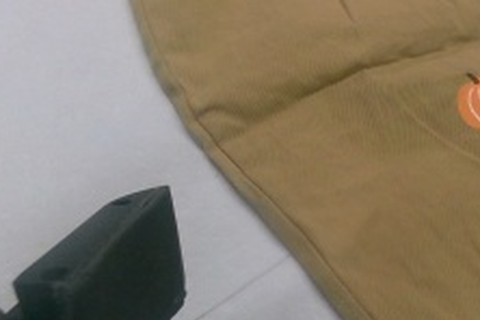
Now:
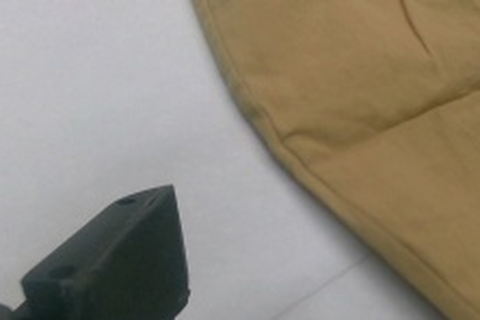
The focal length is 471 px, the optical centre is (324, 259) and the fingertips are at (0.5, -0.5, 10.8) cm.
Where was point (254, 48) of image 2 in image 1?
[176, 26]
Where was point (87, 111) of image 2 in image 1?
[36, 109]
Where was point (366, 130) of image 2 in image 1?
[282, 99]
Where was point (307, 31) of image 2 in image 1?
[231, 7]
